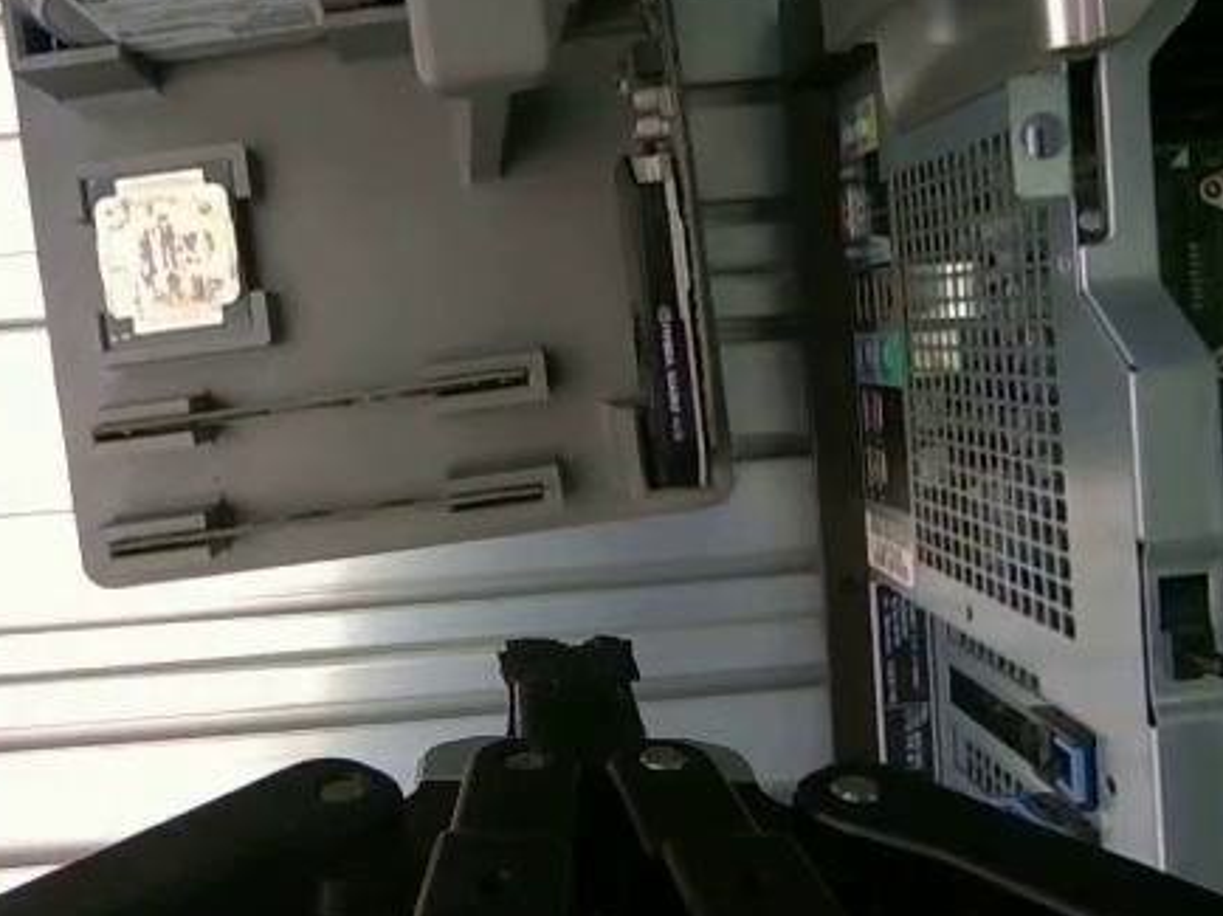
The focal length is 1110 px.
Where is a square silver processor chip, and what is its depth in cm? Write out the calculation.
Location: (170, 257)
Edges: (157, 176), (177, 327)
Size in pixels = √((177 − 157)² + (327 − 176)²) = 152 px
Physical size ≈ 4.8 cm
Distance = focal length × physical size ÷ size in pixels = 1110 × 4.8 ÷ 152 = 35.1 cm
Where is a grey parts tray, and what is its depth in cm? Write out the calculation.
Location: (407, 370)
Edges: (339, 29), (408, 546)
Size in pixels = √((408 − 339)² + (546 − 29)²) = 522 px
Physical size ≈ 16.4 cm
Distance = focal length × physical size ÷ size in pixels = 1110 × 16.4 ÷ 522 = 34.9 cm
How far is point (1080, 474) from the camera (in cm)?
22.3
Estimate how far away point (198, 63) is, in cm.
35.8
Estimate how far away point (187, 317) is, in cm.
34.8
